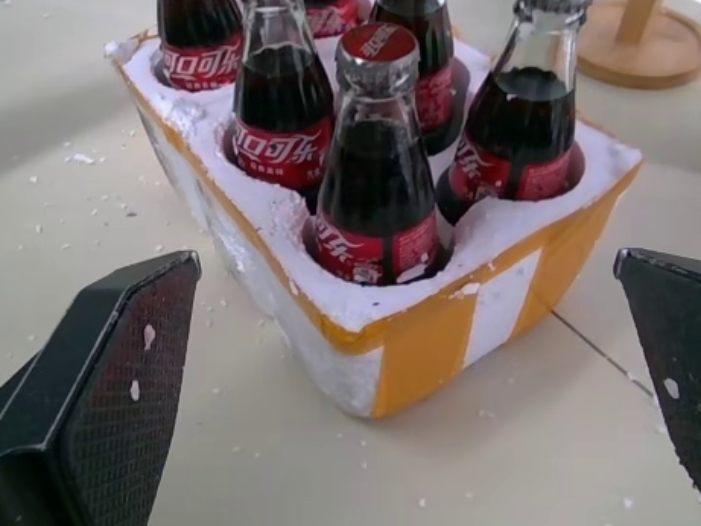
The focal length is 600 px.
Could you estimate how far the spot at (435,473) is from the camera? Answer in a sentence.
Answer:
Measured from the camera, the spot at (435,473) is 29.1 cm away.
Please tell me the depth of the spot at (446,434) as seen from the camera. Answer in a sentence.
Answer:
The camera is separated from the spot at (446,434) by 30.3 cm.
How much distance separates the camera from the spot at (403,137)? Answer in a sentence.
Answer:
The spot at (403,137) has a depth from the camera of 21.2 cm.
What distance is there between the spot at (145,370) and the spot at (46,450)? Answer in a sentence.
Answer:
The estimated distance from the spot at (46,450) to the spot at (145,370) is 2.1 cm.
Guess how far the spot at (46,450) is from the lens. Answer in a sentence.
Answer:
The camera sees the spot at (46,450) at a depth of 5.6 cm.
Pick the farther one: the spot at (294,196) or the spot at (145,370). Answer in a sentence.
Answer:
Of the spot at (294,196) and the spot at (145,370), the one with the larger depth is the spot at (294,196).
